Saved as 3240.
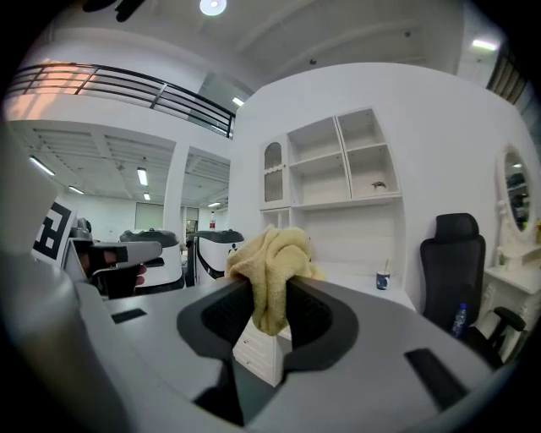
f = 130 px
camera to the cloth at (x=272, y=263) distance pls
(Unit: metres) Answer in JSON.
{"value_m": 0.10}
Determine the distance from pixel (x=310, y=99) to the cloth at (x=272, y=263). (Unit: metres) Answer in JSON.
{"value_m": 1.75}
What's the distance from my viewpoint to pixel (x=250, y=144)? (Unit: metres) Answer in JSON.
{"value_m": 1.76}
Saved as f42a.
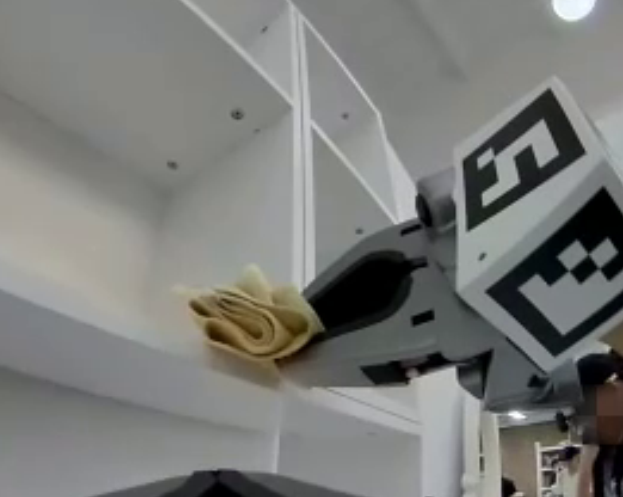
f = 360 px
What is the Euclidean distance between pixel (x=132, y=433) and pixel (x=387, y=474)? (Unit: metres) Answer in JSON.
{"value_m": 0.34}
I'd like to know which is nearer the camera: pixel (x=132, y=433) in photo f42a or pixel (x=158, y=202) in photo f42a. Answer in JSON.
{"value": "pixel (x=132, y=433) in photo f42a"}
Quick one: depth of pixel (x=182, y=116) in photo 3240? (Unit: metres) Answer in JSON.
{"value_m": 1.75}
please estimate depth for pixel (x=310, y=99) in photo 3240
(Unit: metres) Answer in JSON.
{"value_m": 1.13}
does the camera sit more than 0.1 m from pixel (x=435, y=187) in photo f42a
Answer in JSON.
{"value": true}
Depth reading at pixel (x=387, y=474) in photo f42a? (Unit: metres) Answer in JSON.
{"value_m": 0.44}
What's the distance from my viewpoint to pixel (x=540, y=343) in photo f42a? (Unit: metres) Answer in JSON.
{"value_m": 0.13}
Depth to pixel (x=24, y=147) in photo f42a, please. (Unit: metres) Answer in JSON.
{"value_m": 0.34}
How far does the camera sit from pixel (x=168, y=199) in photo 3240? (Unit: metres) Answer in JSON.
{"value_m": 1.41}
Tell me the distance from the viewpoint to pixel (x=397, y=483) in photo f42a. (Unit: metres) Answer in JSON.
{"value_m": 0.43}
